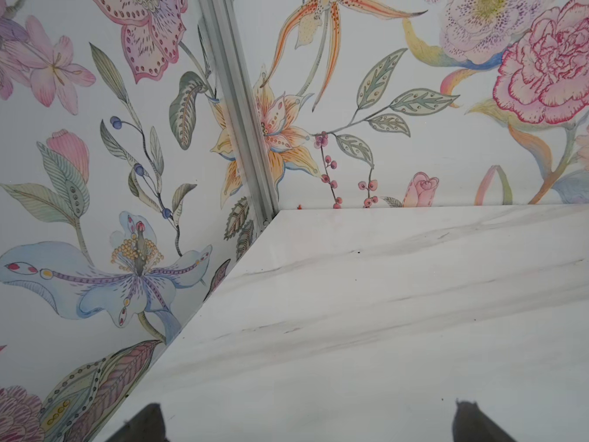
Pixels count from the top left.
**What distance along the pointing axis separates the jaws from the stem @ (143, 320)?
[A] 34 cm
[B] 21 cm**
[B]

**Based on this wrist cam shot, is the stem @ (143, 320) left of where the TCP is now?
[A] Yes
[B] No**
[A]

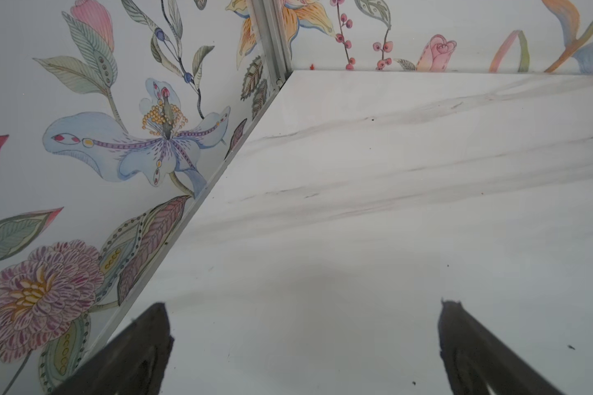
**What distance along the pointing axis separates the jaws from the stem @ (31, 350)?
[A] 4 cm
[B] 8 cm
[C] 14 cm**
[B]

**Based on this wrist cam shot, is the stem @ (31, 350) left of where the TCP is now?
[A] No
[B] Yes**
[B]

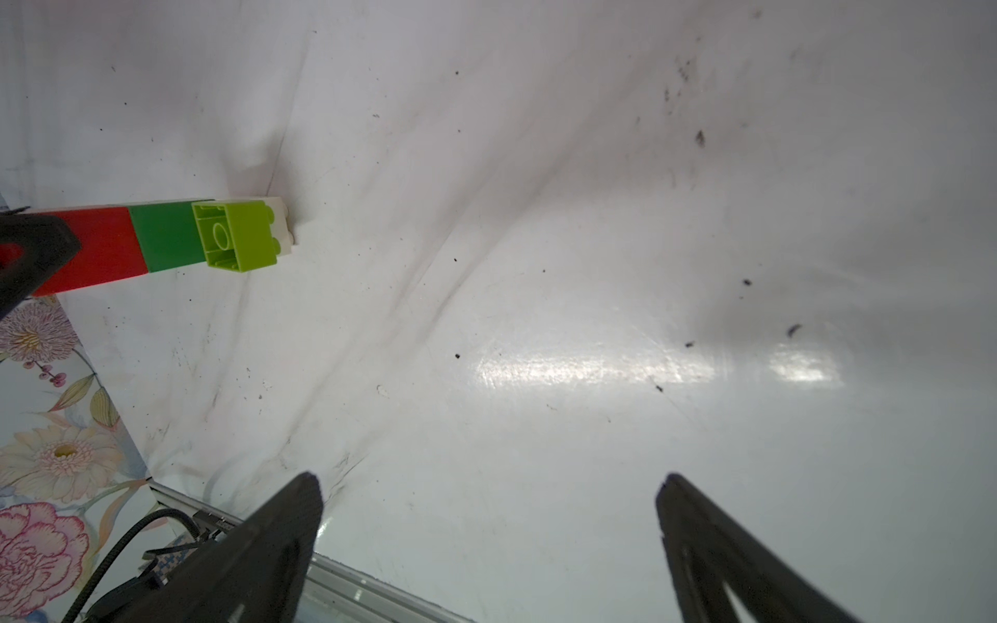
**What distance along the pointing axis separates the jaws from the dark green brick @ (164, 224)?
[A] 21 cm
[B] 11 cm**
[B]

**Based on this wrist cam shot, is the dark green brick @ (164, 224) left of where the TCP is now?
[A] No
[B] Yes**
[B]

